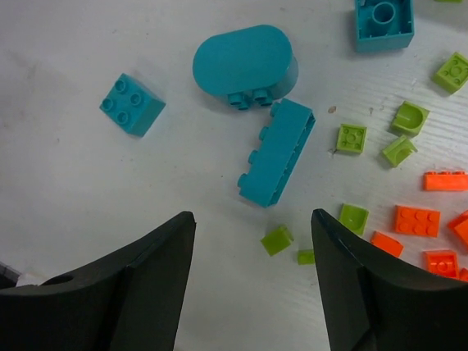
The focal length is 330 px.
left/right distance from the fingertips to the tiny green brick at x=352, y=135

About 0.060 meters to the right.

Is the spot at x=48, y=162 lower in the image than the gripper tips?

No.

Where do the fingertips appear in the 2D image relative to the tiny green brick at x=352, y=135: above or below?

In the 2D image, the fingertips are below the tiny green brick at x=352, y=135.

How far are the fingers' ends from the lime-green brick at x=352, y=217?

About 0.079 meters.

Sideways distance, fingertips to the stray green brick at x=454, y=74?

Just about 0.116 meters to the right.

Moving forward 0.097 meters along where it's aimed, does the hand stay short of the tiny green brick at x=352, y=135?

no

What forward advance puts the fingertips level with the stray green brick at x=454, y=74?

It's 0.083 meters.

